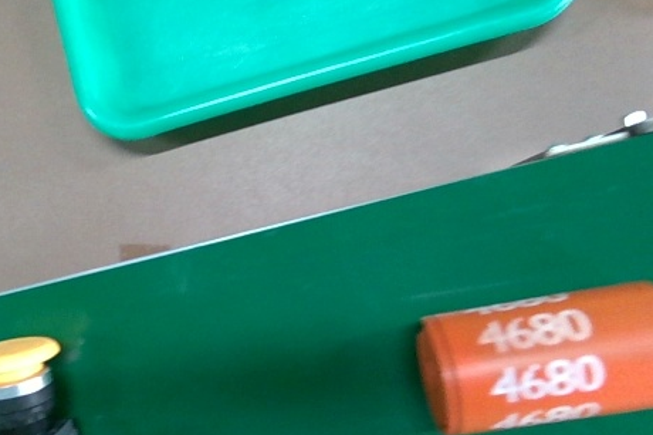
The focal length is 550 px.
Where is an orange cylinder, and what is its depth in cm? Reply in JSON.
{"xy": [557, 357], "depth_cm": 18.5}
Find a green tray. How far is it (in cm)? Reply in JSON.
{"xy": [216, 58], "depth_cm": 29.6}
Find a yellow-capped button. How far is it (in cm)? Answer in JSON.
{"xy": [17, 414], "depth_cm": 22.5}
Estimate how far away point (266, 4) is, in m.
0.292
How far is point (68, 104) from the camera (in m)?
0.307
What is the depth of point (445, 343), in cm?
19.5
